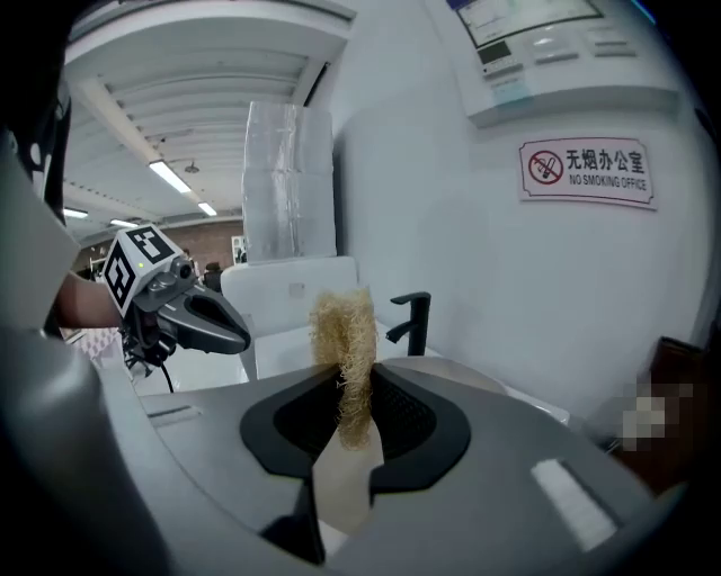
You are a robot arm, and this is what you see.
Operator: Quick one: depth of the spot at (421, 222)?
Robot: 16.7 inches
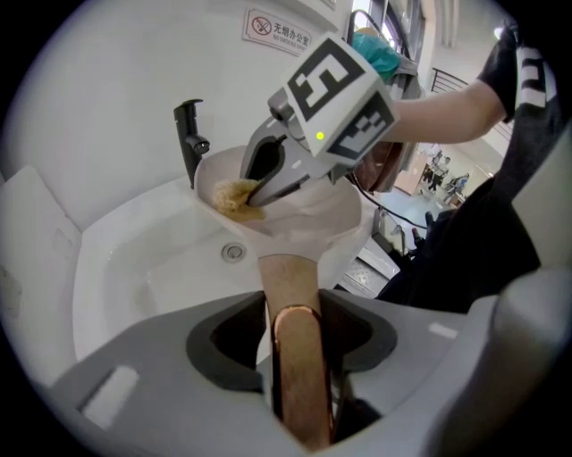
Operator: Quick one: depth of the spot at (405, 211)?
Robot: 56.2 inches
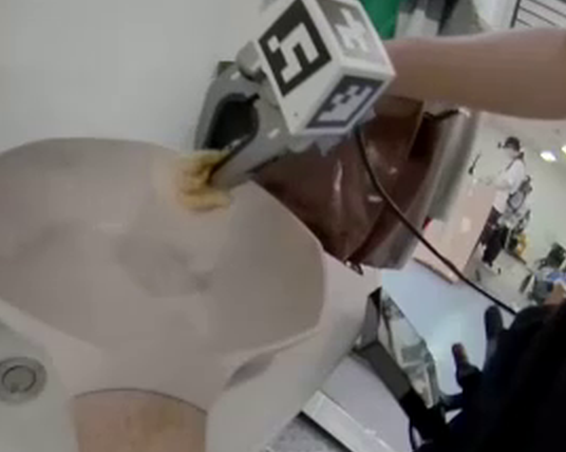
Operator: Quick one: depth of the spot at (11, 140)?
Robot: 12.6 inches
